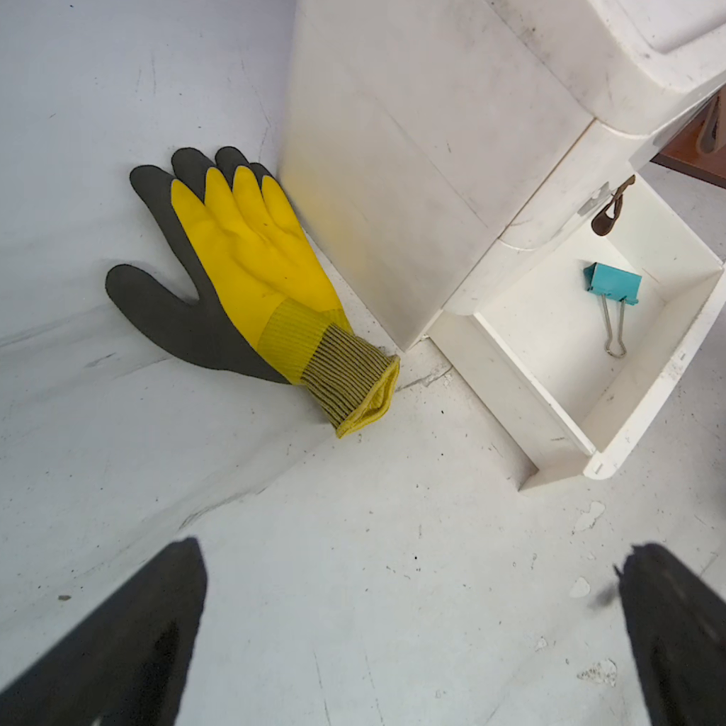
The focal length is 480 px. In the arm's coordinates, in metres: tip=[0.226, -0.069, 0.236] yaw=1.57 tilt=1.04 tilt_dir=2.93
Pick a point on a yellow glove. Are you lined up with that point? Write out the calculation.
Yellow glove: at (278, 298)
Going straight down, the gripper lands at: (294, 589)
Gap right in the picture ≈ -0.034 m
Gap up in the picture ≈ 0.158 m
Picture right, in the arm's axes = (cos(yaw), sin(yaw)) = (cos(1.57), sin(1.57)) = (0.001, 1.000)
Picture up, in the arm's axes = (-sin(yaw), cos(yaw)) = (-1.000, 0.001)
Move = gap right · picture right + gap up · picture up = -0.034 · (0.001, 1.000) + 0.158 · (-1.000, 0.001) = (-0.158, -0.034) m
Goal = tip + move = (0.226, -0.069) + (-0.158, -0.034) = (0.068, -0.103) m
Length of the move = √((-0.158)² + (-0.034)²) = 0.162 m
Lined up (within 0.02 m)? 0.162 ≥ 0.02, so no
